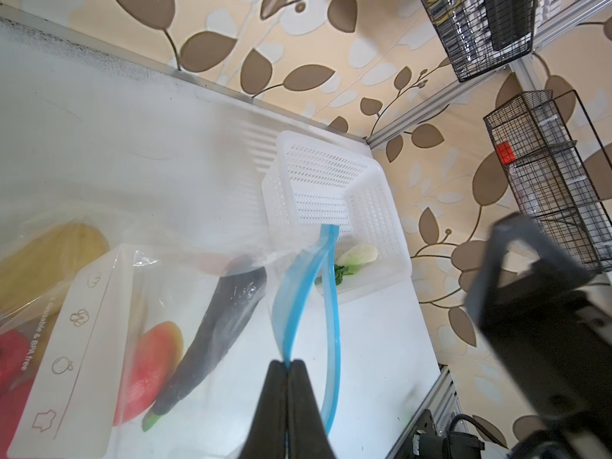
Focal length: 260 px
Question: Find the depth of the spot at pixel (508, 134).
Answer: 61.5 centimetres from the camera.

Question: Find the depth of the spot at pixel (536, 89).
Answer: 64.9 centimetres from the camera.

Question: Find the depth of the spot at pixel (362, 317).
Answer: 58.8 centimetres from the camera.

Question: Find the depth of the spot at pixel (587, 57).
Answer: 61.5 centimetres from the camera.

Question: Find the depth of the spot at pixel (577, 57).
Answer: 62.5 centimetres from the camera.

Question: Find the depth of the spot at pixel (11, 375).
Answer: 16.3 centimetres from the camera.

